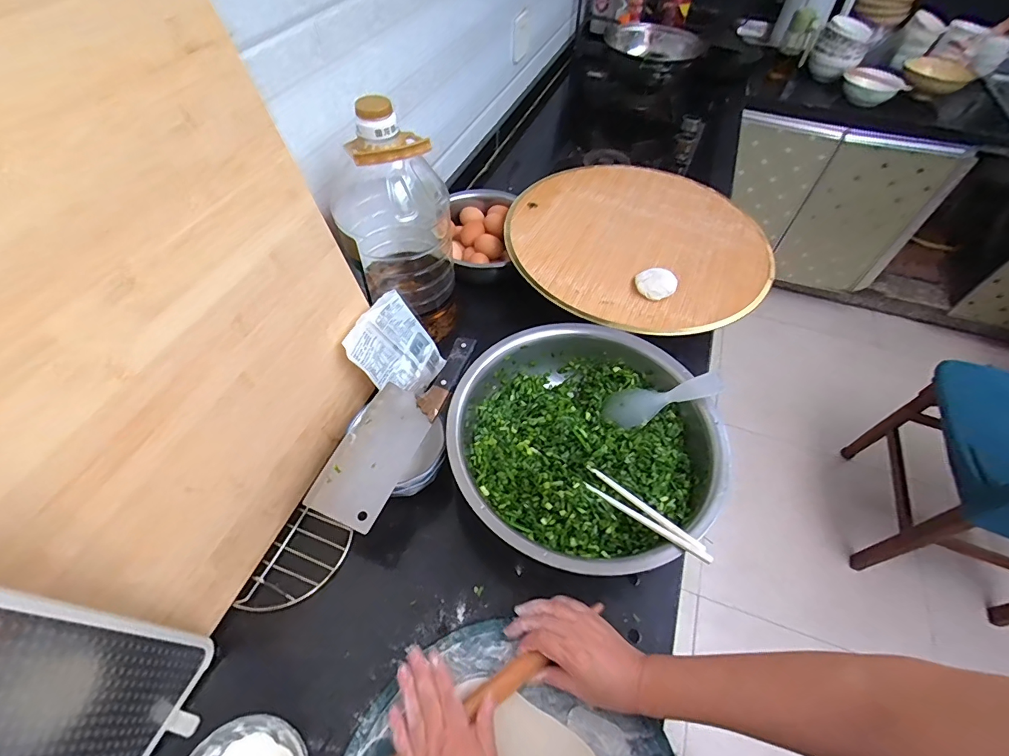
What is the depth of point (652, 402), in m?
0.609
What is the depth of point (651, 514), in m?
0.502
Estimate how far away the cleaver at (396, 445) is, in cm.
56.9
